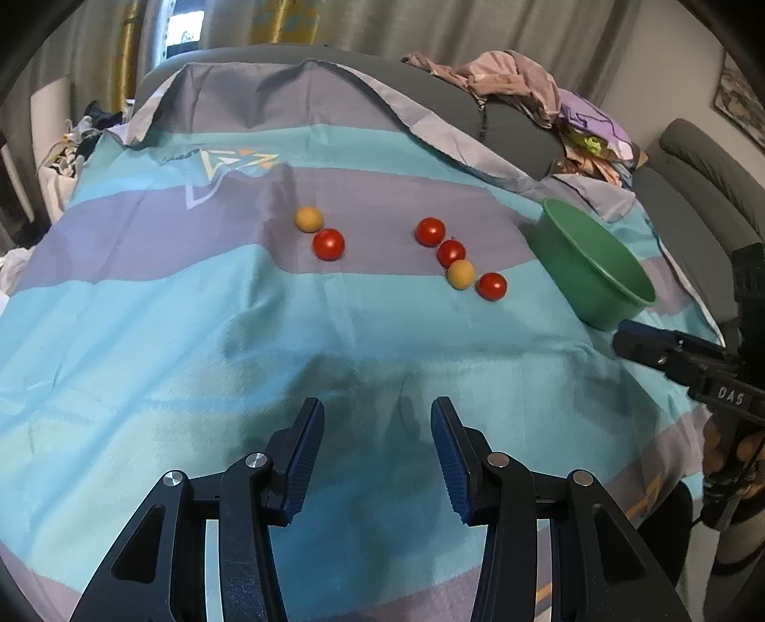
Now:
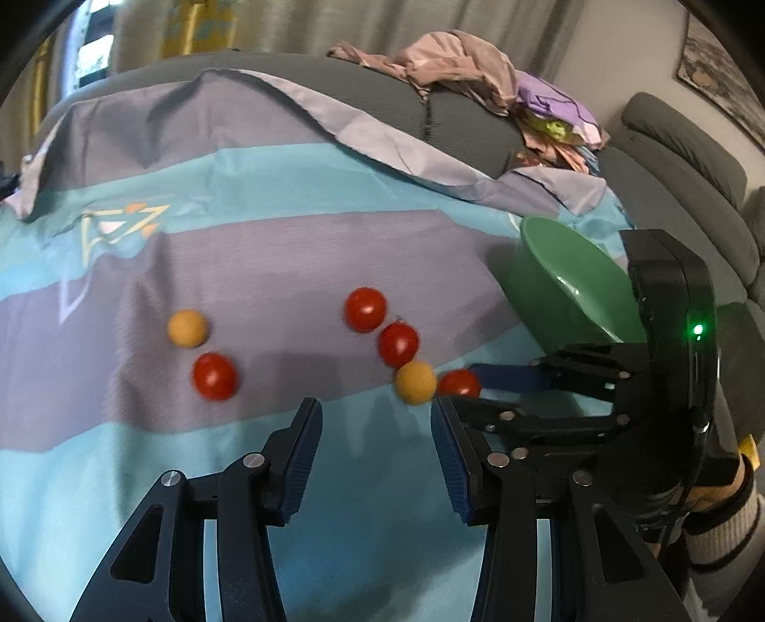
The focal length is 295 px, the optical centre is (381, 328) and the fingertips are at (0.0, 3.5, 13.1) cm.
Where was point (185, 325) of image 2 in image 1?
[311, 214]
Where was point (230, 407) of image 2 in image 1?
[335, 265]
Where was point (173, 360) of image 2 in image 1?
[296, 235]
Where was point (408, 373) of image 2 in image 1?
[457, 265]
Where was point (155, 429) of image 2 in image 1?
[281, 267]
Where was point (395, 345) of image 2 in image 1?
[449, 252]
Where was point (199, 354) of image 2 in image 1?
[318, 231]
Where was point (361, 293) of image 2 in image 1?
[428, 221]
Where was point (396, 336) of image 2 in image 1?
[450, 247]
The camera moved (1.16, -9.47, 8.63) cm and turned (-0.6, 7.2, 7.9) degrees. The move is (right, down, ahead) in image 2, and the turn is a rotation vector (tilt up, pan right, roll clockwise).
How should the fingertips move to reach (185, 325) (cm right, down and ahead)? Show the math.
Match in image 1: (311, 214)
Lens distortion: too large to triangulate
Depth ≈ 15.5 cm
Right of the camera ≈ -12.2 cm
Down from the camera ≈ -0.2 cm
From the fingertips = (right, down, depth) - fingertips = (-12.2, -0.2, 15.5) - (0.0, 3.5, 13.1) = (-12.2, -3.7, 2.4) cm
Between the fingers? no
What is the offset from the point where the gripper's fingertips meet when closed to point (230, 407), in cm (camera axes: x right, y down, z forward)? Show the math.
Match in image 1: (335, 265)
Lens distortion: too large to triangulate
Depth ≈ 15.2 cm
Right of the camera ≈ -8.8 cm
Down from the camera ≈ 4.7 cm
From the fingertips = (right, down, depth) - fingertips = (-8.8, 4.7, 15.2) - (0.0, 3.5, 13.1) = (-8.8, 1.2, 2.1) cm
Between the fingers? no
